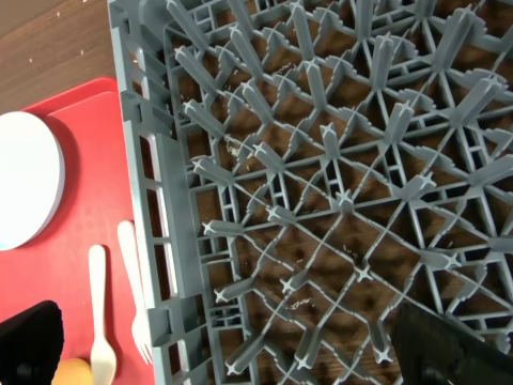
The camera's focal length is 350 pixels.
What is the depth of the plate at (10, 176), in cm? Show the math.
True size ≈ 18.1 cm
Edges: (11, 112), (11, 248)
Size in pixels = 248 - 112 = 136 px
Depth = focal length × true size / size in pixels = 350 × 18.1 / 136 = 46.6 cm
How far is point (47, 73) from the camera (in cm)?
48.3
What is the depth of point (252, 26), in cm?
36.1
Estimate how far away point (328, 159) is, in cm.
32.4
